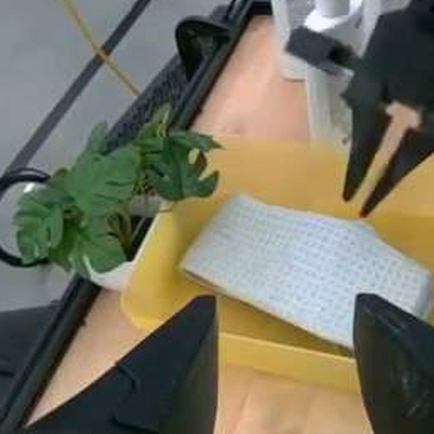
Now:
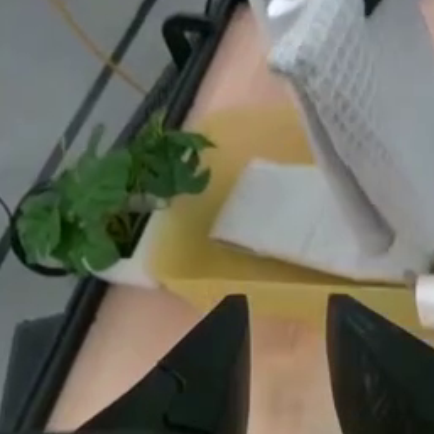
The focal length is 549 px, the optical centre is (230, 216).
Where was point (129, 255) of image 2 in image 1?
[131, 260]
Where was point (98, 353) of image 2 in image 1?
[83, 360]
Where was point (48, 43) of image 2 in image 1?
[36, 27]
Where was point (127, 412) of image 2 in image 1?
on the gripper
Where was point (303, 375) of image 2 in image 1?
[298, 404]
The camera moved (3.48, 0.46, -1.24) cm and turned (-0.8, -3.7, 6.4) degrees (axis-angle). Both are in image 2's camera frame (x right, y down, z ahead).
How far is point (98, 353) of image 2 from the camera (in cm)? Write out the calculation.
Match in image 1: (83, 360)
Lens distortion: small
Corrected for the turn = (83, 360) rotated by (0.8, 3.7, -6.4) degrees = (137, 363)
Disparity in x = 137 - 98 = 39 px
Pixels from centre = 137 - 230 = -93 px
Depth = (focal length * move right - pixels from centre * move ahead) / disparity = (549 * 3.48 - (-93) * (-1.24)) / 39 = (1910.52 - 115.32) / 39 = 1795.2 / 39 = 46.0 cm
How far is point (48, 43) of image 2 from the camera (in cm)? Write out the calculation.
Match in image 1: (36, 27)
Lens distortion: small
Corrected for the turn = (36, 27) rotated by (0.8, 3.7, -6.4) degrees = (54, 43)
Disparity in x = 54 - 48 = 6 px, too small to triangulate
Depth by eye: about 263.1 cm
